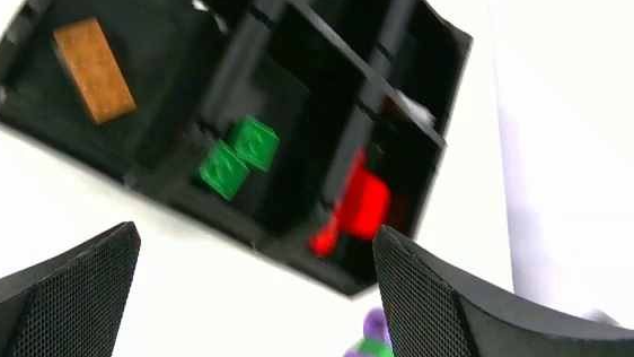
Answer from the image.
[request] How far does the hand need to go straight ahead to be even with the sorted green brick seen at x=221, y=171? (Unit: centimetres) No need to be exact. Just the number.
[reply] 15
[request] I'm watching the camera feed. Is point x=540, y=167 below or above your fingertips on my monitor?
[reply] above
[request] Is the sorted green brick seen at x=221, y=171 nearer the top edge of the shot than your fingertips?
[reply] yes
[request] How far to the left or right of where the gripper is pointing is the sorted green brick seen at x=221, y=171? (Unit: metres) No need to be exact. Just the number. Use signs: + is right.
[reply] -0.04
